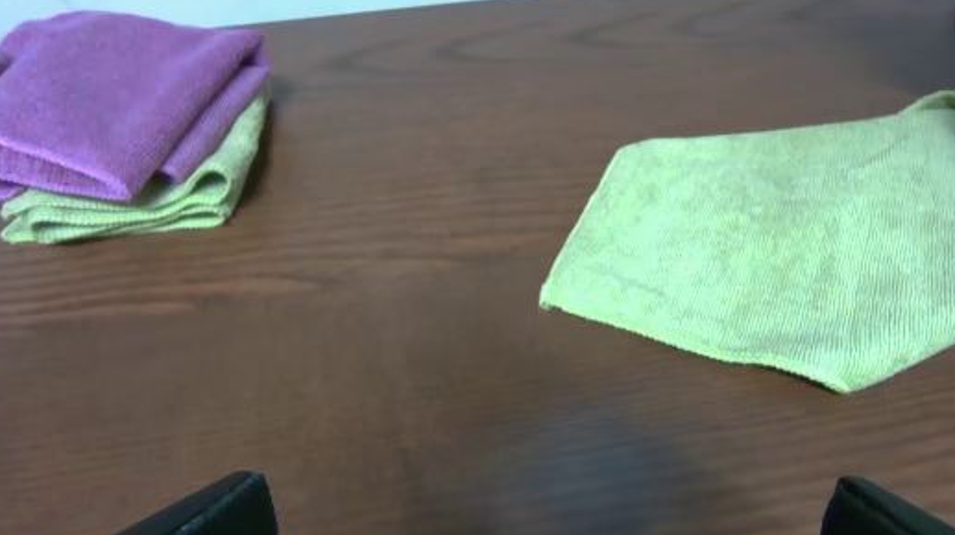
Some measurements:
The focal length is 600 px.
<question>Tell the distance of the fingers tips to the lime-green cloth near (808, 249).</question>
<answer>0.275 m</answer>
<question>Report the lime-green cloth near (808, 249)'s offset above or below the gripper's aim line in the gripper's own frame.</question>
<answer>down: 0.048 m</answer>
